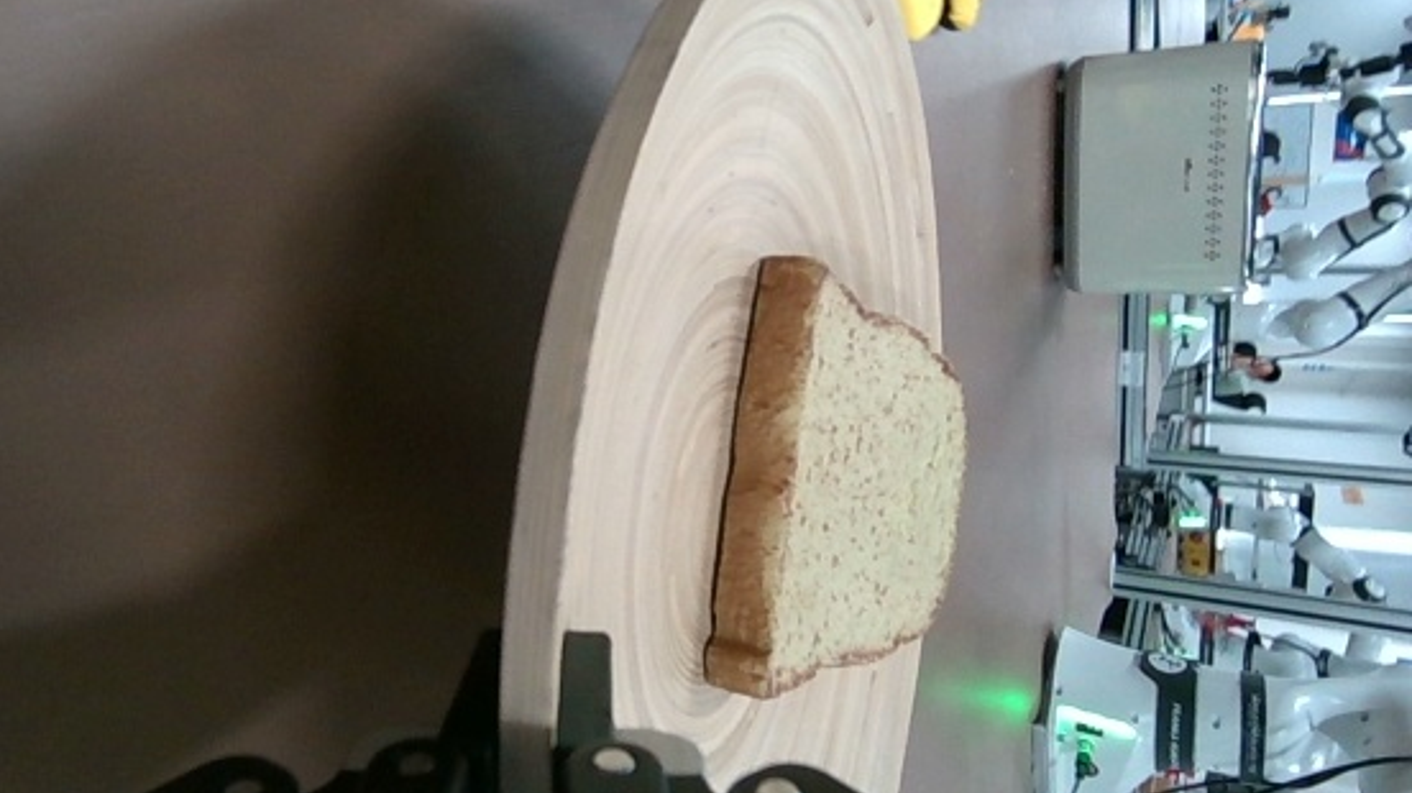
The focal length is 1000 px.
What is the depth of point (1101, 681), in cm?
107.8
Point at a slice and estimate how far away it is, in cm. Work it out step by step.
Position in the image: (853, 433)
Edges: (820, 669), (867, 311)
Size in pixels = √((867 - 820)² + (669 - 311)²) = 361 px
Real size ≈ 10.4 cm
Depth = focal length × real size / size in pixels = 1000 × 10.4 / 361 = 28.8 cm
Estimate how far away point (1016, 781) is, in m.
0.956
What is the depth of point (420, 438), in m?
0.237
